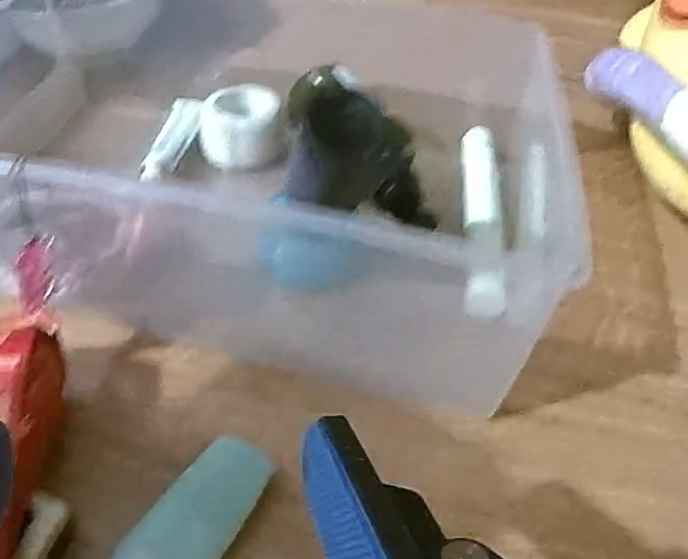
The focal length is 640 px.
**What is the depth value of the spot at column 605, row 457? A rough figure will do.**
206mm from the camera.

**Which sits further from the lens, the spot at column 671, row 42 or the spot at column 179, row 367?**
I'd go with the spot at column 671, row 42.

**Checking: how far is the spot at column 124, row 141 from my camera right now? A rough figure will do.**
About 309mm.

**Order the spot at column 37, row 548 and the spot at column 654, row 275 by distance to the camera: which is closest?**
The spot at column 37, row 548 sits closer.

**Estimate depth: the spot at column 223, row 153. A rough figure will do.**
Somewhere near 285mm.

